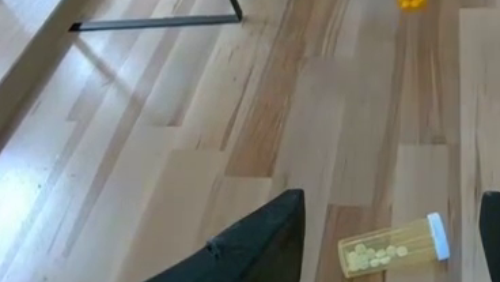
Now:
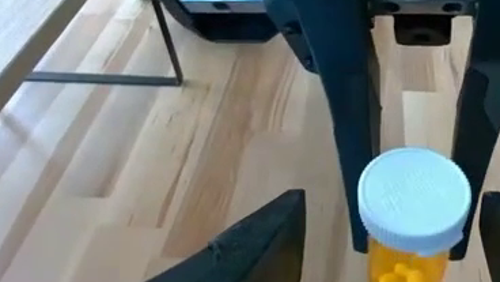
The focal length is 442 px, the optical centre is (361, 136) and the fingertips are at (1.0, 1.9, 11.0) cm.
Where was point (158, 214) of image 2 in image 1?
[222, 138]
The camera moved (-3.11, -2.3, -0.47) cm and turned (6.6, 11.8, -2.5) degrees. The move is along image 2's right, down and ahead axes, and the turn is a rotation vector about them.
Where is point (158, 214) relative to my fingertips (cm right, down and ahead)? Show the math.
Same point in image 1: (222, 138)
Lens distortion: small
Corrected for the turn = (222, 138) rotated by (-6.6, -11.8, 2.5) degrees = (111, 183)
Shift in x = 111 − 158 = -47 px
Pixels from centre = 111 − 361 = -250 px
Depth = (focal length × move right − pixels from centre × move ahead) ÷ shift = (442 × (-3.11) − (-250) × (-0.47)) ÷ (-47) = (-1374.62 − 117.5) ÷ (-47) = -1492.12 ÷ (-47) = 31.7 cm
Right of the camera ≈ -14.7 cm
Down from the camera ≈ 5.7 cm
Offset = (right, down, depth) − fingertips = (-14.7, 5.7, 31.7) − (1.0, 1.9, 11.0) = (-15.7, 3.8, 20.7) cm
Would closing now pinch that exact spot? no
